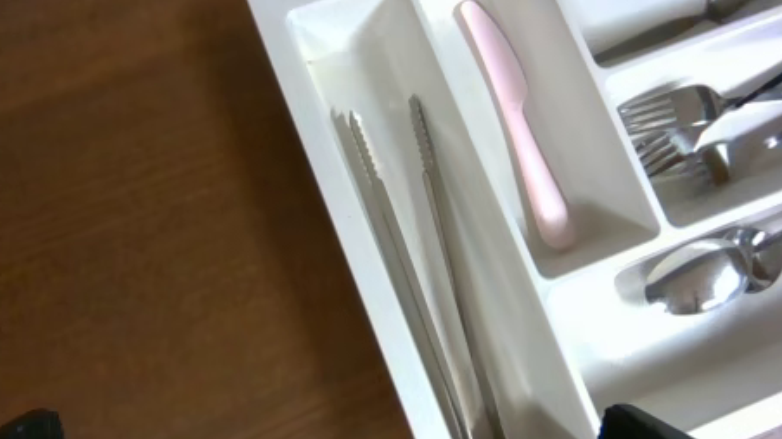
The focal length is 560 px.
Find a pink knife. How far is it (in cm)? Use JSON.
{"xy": [490, 40], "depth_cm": 37.2}
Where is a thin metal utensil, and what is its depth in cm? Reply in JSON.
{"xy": [469, 396], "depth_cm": 34.1}
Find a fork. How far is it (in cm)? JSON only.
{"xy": [685, 108], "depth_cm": 36.4}
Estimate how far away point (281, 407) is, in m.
0.34
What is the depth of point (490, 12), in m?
0.38
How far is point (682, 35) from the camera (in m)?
0.39
